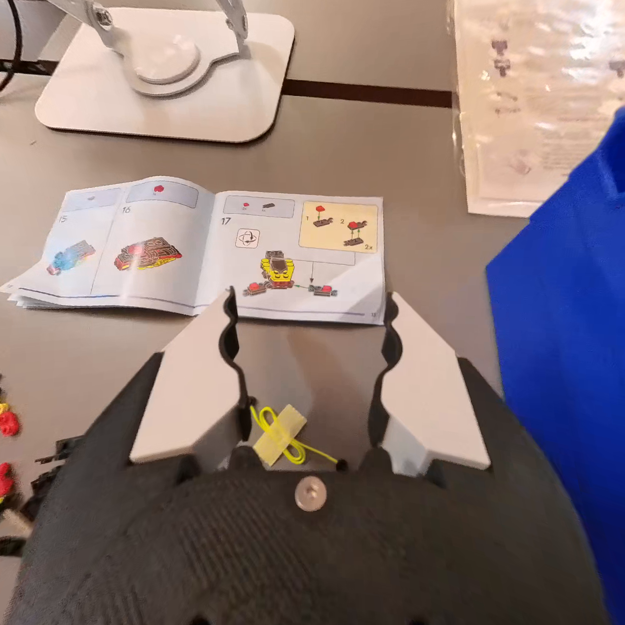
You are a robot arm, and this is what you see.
lens-to-blue bin located at (558, 304) distance	117 mm.
the open instruction booklet located at (216, 250) depth	193 mm.
point (317, 428)-point (185, 365) closer to camera	Point (185, 365).
